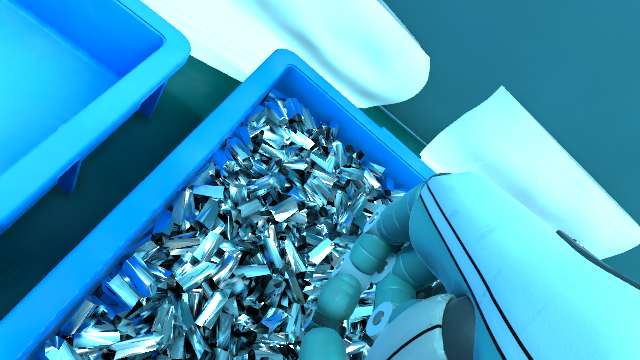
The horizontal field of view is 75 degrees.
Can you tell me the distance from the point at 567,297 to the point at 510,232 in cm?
2.5

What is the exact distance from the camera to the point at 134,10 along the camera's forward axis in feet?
0.784

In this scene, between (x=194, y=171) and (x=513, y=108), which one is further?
(x=513, y=108)

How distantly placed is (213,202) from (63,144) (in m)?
0.077

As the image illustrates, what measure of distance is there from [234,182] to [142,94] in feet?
0.227

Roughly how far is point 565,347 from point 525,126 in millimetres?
367

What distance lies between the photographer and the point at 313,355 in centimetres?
15.3

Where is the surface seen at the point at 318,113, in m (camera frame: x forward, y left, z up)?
(0.315, 0.001, 0.050)

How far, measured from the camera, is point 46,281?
156mm

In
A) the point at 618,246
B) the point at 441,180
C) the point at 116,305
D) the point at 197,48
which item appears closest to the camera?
the point at 441,180

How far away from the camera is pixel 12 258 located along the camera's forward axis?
0.667ft

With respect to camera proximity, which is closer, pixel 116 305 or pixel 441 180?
pixel 441 180

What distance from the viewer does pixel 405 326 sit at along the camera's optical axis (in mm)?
98

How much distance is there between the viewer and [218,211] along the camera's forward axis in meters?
0.231

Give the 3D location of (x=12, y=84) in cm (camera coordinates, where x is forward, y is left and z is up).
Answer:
(23.8, 17.6, 5.5)

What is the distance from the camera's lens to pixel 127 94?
0.211 m

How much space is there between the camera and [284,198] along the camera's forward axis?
0.276 m

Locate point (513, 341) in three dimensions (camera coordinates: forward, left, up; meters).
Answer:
(0.076, -0.035, -0.029)

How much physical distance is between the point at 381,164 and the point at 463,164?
0.495ft

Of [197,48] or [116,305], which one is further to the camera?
[197,48]

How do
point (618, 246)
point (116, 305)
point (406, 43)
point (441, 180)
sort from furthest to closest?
point (618, 246) > point (406, 43) > point (116, 305) > point (441, 180)

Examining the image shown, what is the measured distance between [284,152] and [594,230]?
359mm

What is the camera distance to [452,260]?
10.4 centimetres
